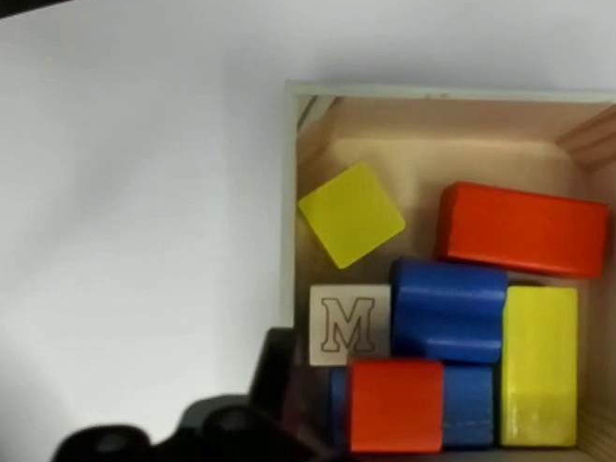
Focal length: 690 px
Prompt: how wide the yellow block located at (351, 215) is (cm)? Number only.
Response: 3.1

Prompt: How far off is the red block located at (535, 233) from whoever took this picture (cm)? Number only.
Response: 26.1

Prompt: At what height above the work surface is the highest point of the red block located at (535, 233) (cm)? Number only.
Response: 3.3

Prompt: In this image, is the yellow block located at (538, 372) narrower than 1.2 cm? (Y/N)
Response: N

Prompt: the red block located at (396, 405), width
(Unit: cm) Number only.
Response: 3.1

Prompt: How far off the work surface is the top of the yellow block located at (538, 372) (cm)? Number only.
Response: 3.3

